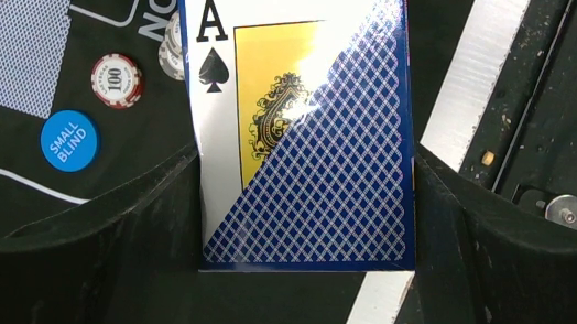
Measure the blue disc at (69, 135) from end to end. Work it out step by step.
Physical size ≈ 5.0 cm
Endpoints: (69, 110), (69, 171)
Size in the image = 171 - 110 = 61 px
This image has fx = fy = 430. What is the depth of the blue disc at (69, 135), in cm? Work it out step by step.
Distance = focal length · physical size / size in the image = 430 · 5.0 / 61 = 35.2 cm
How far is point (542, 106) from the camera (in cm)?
31.4
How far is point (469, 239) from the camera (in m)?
0.080
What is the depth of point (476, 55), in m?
0.315
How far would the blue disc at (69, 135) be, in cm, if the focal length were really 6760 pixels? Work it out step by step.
Distance = focal length · physical size / size in the image = 6760 · 5.0 / 61 = 554.1 cm
